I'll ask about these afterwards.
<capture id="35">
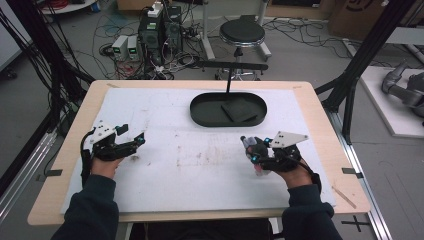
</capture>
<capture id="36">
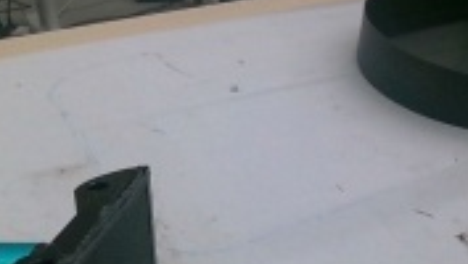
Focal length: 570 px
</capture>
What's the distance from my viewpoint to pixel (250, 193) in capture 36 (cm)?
Close to 24.9cm.

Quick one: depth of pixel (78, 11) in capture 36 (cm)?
I'd estimate 212.1cm.

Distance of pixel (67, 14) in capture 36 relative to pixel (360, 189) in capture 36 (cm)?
Just about 199.7cm.

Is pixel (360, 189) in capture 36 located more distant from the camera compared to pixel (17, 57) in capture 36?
no

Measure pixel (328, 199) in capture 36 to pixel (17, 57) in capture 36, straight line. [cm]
~22.4cm

